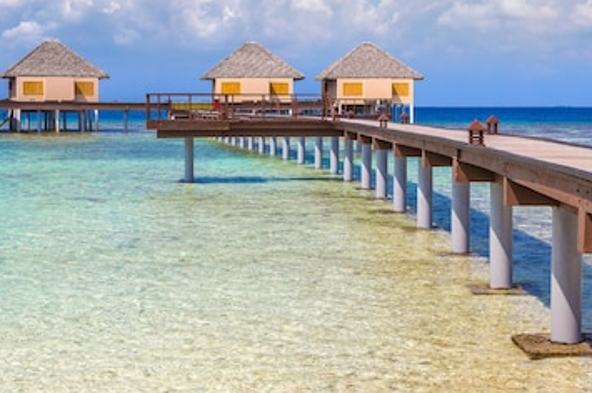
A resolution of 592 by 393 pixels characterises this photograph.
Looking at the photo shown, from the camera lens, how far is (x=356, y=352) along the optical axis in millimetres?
8831

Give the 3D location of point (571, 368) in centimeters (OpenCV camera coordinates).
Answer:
(225, 141, 809)

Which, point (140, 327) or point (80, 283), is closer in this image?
point (140, 327)

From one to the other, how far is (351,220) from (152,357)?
10.5m

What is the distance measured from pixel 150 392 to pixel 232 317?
2.78m

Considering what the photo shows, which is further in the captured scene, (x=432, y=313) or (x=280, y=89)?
(x=280, y=89)

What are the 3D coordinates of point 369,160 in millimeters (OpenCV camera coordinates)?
(1901, -931, 25506)

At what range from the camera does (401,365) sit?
8374mm

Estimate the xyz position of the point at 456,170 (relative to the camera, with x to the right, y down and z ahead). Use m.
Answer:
(2.02, -0.33, 12.42)

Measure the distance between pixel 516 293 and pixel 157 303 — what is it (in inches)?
162

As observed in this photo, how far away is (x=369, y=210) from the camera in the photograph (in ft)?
68.0

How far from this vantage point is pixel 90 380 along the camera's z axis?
795cm

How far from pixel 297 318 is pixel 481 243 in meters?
6.40

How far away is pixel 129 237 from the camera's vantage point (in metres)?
16.7

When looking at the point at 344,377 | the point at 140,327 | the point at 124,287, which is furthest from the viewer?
the point at 124,287

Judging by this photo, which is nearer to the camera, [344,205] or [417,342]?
[417,342]

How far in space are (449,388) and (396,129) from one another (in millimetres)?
13020

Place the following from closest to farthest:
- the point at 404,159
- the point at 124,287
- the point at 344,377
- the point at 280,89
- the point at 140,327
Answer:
the point at 344,377
the point at 140,327
the point at 124,287
the point at 404,159
the point at 280,89

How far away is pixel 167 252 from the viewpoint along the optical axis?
49.2 ft

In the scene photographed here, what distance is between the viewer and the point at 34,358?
341 inches

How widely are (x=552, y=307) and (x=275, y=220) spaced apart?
10.5m

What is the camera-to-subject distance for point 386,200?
22855 mm

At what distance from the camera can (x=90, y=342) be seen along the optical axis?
30.4ft
